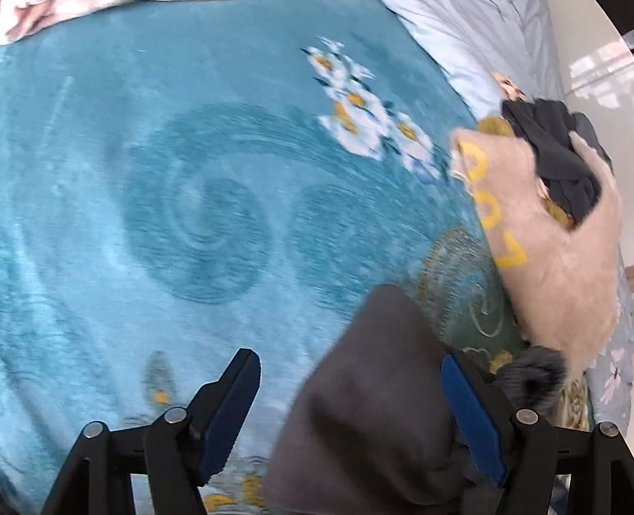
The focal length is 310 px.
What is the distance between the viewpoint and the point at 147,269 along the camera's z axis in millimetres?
196

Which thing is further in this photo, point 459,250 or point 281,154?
point 459,250

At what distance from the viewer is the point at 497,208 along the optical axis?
35.9cm

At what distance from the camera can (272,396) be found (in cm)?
21.2

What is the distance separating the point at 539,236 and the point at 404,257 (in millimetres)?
222

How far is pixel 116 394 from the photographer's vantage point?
163 millimetres

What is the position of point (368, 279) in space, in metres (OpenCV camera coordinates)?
(0.047, 0.020, 0.280)

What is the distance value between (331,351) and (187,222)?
15.0cm

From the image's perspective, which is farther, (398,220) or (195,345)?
(398,220)

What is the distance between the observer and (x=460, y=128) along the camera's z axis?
1.414ft

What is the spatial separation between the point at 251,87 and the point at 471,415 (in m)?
0.314

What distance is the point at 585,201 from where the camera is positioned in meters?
0.305

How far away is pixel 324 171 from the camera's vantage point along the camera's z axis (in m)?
0.287

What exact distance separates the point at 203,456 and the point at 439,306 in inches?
11.93

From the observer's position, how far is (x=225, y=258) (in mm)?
225

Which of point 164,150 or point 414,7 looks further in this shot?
point 414,7

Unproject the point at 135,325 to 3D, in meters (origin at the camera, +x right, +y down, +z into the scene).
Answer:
(-0.127, 0.045, 0.183)

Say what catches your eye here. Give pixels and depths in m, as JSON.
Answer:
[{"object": "teal flowered blanket", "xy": [141, 167], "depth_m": 0.208}, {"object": "dark garment", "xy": [559, 153], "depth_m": 0.339}]
